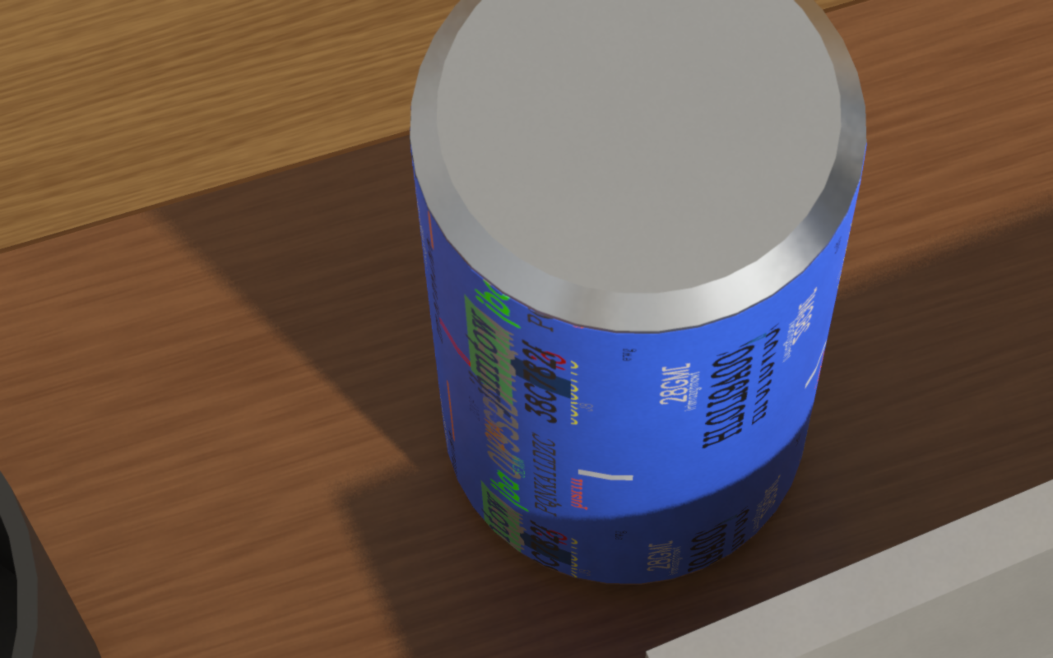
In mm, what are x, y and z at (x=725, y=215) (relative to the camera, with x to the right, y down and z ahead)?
(28, -16, 392)

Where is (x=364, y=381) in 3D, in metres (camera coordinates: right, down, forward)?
(-0.030, 0.010, 0.515)

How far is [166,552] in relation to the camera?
19.76 inches

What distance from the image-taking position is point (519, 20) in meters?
0.405

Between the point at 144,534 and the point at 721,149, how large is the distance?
0.158 m

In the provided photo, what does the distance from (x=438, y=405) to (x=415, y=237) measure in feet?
0.113

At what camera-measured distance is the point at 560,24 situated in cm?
40.4

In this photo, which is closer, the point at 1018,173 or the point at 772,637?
the point at 772,637

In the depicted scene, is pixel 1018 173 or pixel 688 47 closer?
pixel 688 47

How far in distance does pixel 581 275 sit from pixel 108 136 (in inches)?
47.93

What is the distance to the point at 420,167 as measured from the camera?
399 millimetres

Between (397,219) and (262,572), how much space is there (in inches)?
2.90

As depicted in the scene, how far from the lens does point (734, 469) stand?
453 mm

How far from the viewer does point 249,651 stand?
1.622ft

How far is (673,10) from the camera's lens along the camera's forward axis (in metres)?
0.405

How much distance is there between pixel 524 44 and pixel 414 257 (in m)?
0.126

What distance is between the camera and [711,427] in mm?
429

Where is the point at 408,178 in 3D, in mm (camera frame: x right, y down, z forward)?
(-23, -29, 531)

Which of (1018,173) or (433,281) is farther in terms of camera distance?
(1018,173)

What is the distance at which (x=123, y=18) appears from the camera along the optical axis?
1607mm
